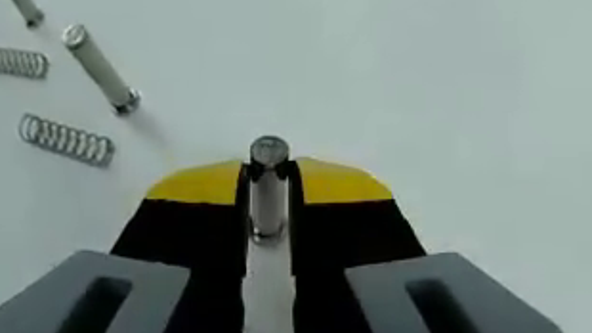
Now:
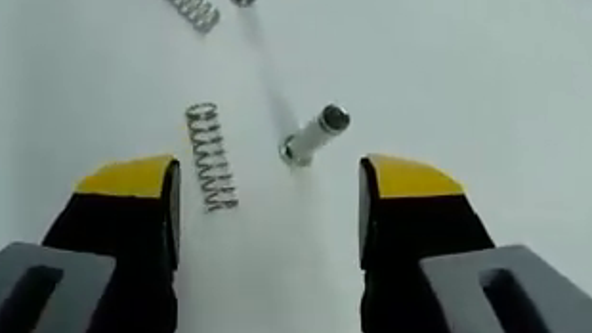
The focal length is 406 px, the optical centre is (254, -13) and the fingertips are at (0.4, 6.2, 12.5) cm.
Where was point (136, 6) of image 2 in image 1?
[33, 172]
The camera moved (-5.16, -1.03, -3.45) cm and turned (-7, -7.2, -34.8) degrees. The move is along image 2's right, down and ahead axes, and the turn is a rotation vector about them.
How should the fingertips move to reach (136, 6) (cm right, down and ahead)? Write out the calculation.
In image 1: (33, 172)
Lens distortion: too large to triangulate
Depth: about 22.3 cm
Right of the camera: about -6.7 cm
Down from the camera: about 1.1 cm
From the fingertips = (right, down, depth) - fingertips = (-6.7, 1.1, 22.3) - (0.4, 6.2, 12.5) = (-7.1, -5.1, 9.8) cm
If I closed now, would that point be between the fingertips? no
